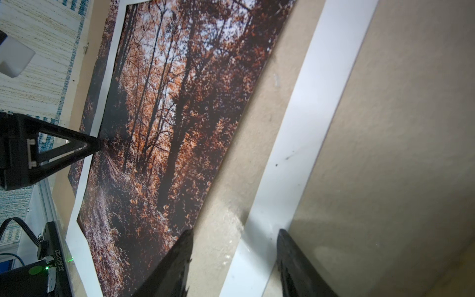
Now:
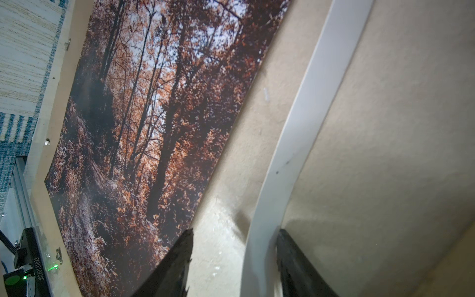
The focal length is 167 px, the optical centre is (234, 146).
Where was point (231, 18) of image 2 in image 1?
[241, 10]
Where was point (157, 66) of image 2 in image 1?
[168, 61]
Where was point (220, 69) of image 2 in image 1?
[230, 60]
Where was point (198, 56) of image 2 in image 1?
[208, 48]
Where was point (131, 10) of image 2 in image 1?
[144, 10]
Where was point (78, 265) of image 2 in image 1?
[96, 254]
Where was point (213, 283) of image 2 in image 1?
[223, 272]
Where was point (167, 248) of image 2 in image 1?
[176, 238]
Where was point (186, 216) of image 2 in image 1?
[195, 205]
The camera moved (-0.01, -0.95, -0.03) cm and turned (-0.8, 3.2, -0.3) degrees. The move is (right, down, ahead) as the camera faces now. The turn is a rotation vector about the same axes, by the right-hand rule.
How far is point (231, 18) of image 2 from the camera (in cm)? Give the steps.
In image 1: (241, 10)
Lens distortion: small, but non-square pixels can throw off triangulation
Estimated depth ≈ 12.5 cm
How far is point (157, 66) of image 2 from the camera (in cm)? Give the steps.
In image 1: (168, 61)
Lens distortion: small, but non-square pixels can throw off triangulation
Estimated depth ≈ 16.3 cm
